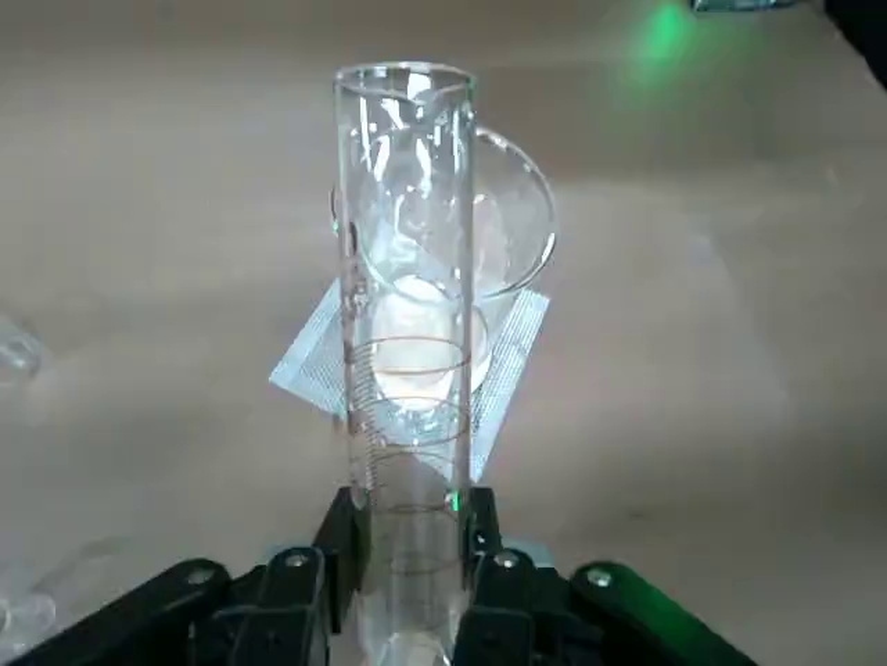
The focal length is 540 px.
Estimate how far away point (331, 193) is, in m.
0.512
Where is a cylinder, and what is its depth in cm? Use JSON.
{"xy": [405, 114], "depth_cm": 10.7}
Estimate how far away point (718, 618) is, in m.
0.402
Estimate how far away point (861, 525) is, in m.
0.443
